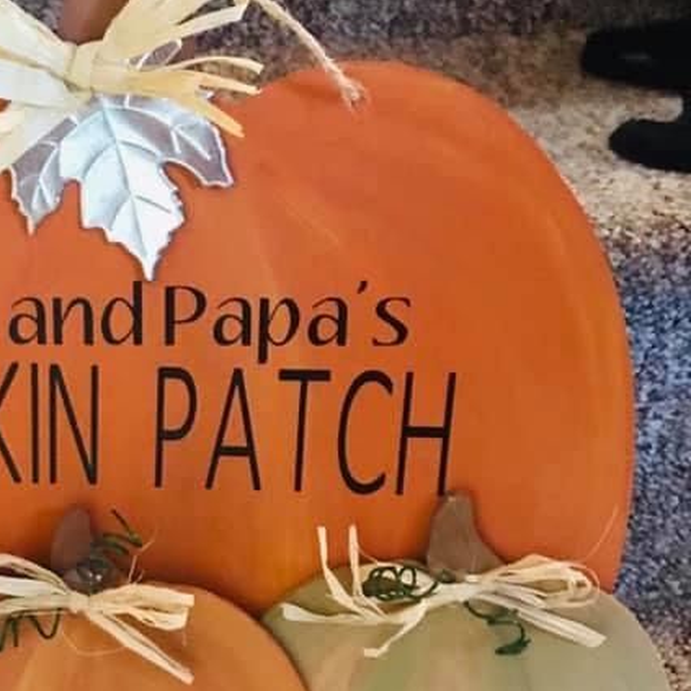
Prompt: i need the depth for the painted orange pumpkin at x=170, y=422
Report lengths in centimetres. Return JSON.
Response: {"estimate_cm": 74.6}

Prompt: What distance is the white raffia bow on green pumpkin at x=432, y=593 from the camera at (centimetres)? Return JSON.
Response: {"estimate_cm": 74.5}

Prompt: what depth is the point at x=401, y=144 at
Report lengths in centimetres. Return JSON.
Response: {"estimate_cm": 72.6}

